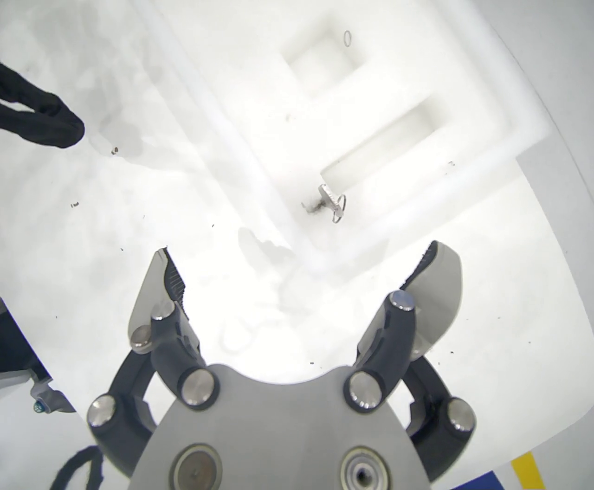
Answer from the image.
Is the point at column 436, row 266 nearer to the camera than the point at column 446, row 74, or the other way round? the point at column 436, row 266
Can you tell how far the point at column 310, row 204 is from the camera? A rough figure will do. 0.18m
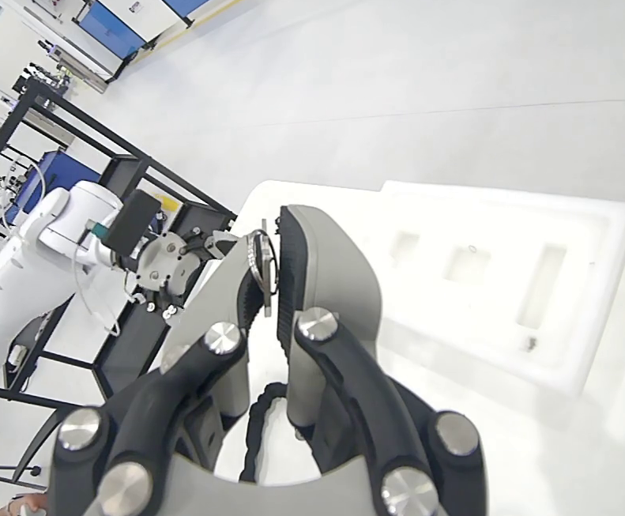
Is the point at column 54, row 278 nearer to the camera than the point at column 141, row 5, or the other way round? the point at column 54, row 278
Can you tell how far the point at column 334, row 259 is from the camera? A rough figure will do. 0.10m
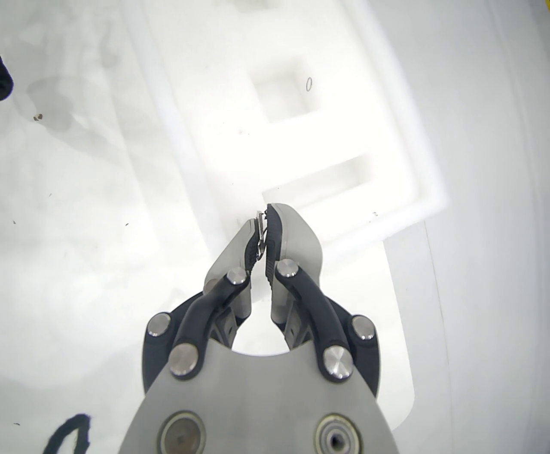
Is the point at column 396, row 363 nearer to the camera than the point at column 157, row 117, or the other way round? the point at column 157, row 117
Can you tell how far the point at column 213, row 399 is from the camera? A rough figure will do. 0.05m
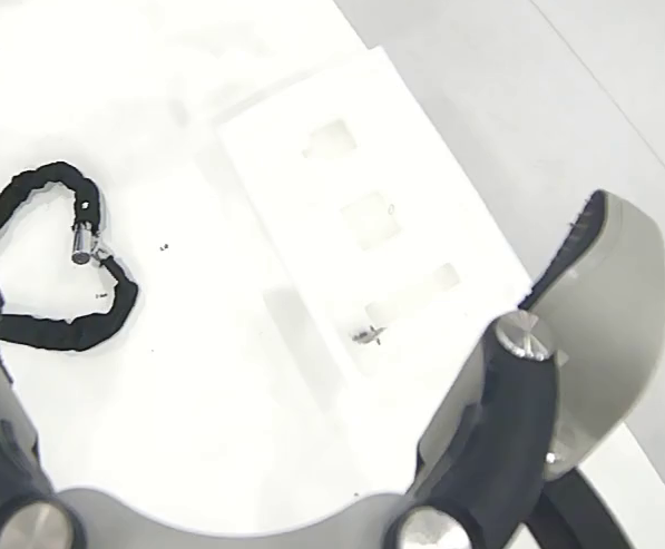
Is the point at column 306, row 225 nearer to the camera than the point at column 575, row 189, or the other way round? the point at column 306, row 225
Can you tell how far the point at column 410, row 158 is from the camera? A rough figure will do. 0.55m
